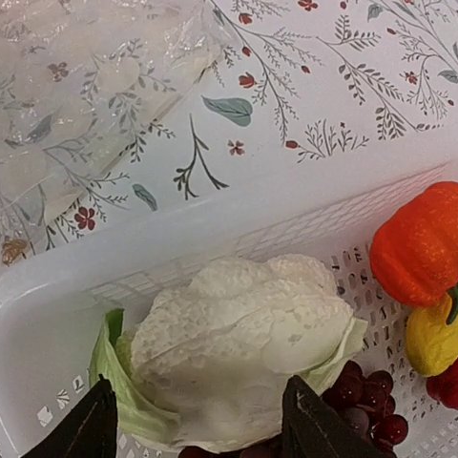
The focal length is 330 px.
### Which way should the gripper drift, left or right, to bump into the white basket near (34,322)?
Left

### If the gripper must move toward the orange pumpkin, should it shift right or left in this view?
Right

